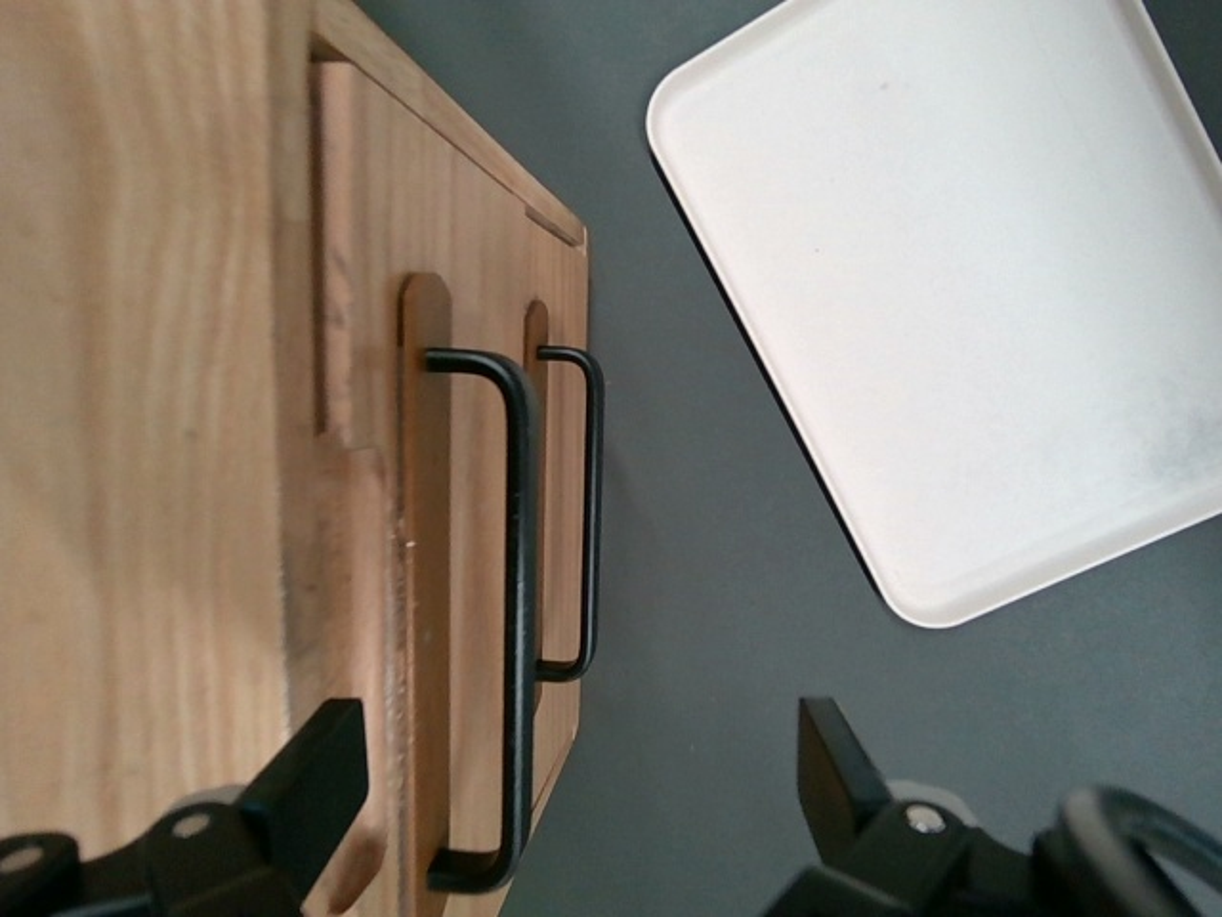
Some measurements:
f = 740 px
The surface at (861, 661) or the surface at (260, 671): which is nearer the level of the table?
The surface at (861, 661)

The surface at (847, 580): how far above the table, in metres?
Roughly 0.00 m

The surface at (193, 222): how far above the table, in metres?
Roughly 0.33 m

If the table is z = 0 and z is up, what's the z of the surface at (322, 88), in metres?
Roughly 0.31 m

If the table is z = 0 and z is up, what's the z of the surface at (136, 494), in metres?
Roughly 0.33 m

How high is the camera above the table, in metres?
Roughly 0.47 m

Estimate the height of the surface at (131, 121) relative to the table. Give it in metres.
Roughly 0.33 m

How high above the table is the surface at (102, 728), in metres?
Roughly 0.33 m

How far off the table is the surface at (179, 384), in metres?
Roughly 0.33 m

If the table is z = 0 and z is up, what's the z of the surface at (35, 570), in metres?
Roughly 0.33 m

